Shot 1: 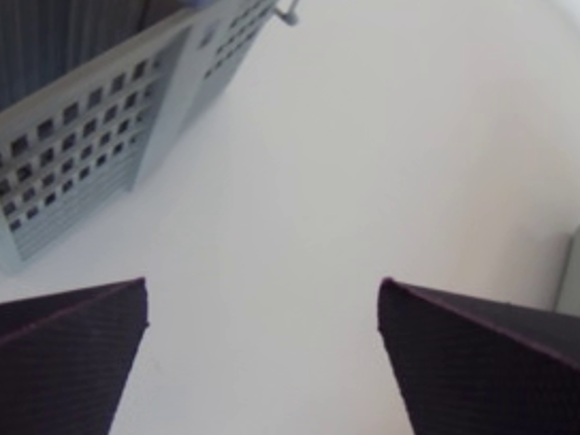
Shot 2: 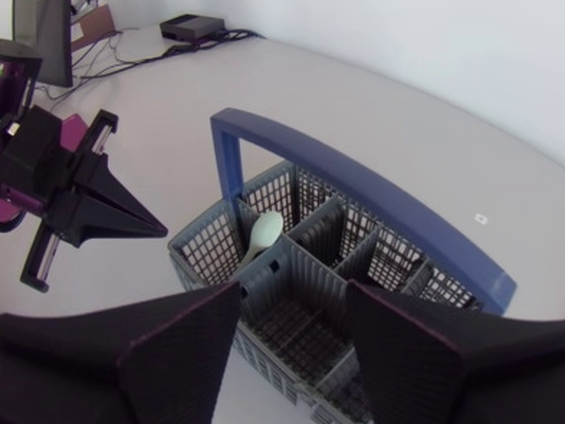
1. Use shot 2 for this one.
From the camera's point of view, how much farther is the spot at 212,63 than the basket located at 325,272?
approximately 52.9 centimeters
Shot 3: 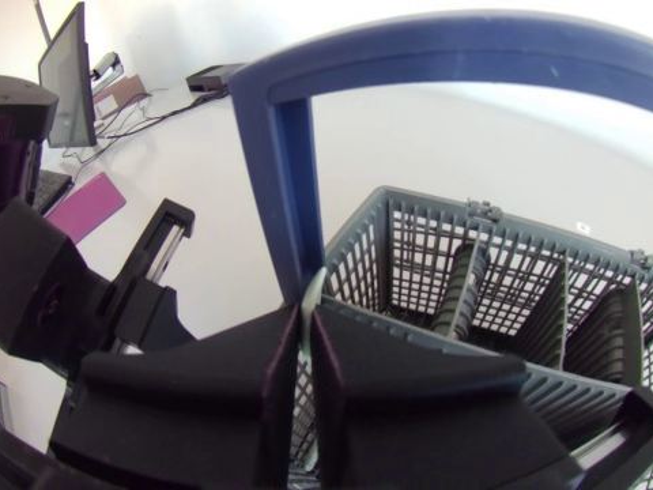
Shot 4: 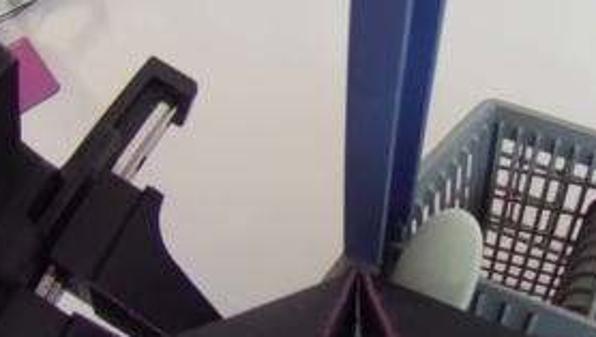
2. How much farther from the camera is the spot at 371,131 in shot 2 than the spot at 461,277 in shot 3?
38.7 centimeters
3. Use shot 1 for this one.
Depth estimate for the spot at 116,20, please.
approximately 13.0 centimeters
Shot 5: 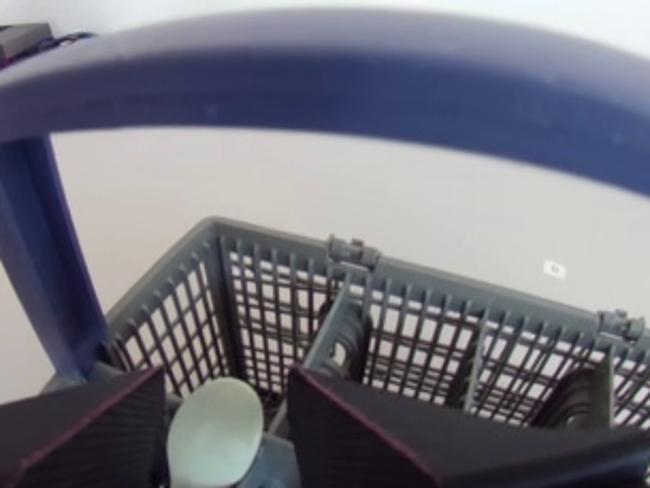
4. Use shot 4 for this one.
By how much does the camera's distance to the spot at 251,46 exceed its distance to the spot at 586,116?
approximately 14.9 centimeters
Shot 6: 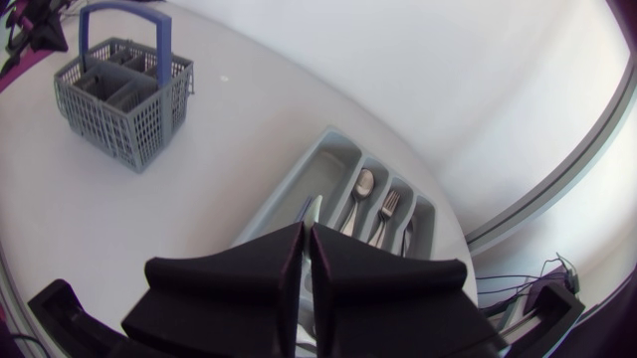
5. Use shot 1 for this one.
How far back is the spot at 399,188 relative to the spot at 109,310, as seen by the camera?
approximately 17.4 centimeters
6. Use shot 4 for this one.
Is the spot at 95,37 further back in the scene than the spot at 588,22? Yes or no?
yes
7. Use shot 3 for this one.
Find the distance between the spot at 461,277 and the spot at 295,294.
approximately 8.8 centimeters
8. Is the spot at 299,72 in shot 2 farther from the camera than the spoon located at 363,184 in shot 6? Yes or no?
yes
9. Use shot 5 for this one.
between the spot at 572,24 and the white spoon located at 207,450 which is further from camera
the spot at 572,24
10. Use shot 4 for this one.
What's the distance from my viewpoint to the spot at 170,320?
approximately 12.1 centimeters
